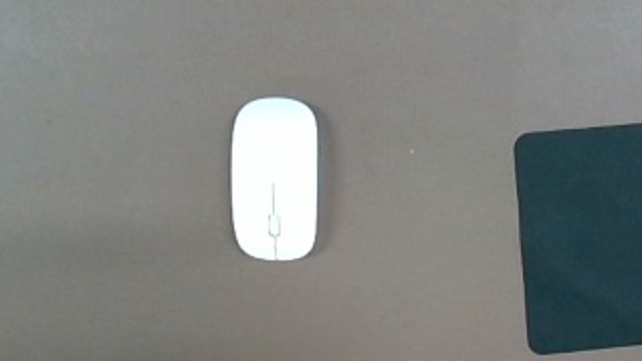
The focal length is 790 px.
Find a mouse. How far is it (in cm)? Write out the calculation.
Pixel: (273, 132)
Edges: (274, 97), (274, 259)
Apparent size = 259 - 97 = 162 px
True size ≈ 11.3 cm
Depth = focal length * true size / apparent size = 790 * 11.3 / 162 = 55.1 cm
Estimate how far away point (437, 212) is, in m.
0.556
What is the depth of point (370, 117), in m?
0.544
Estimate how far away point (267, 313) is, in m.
0.563
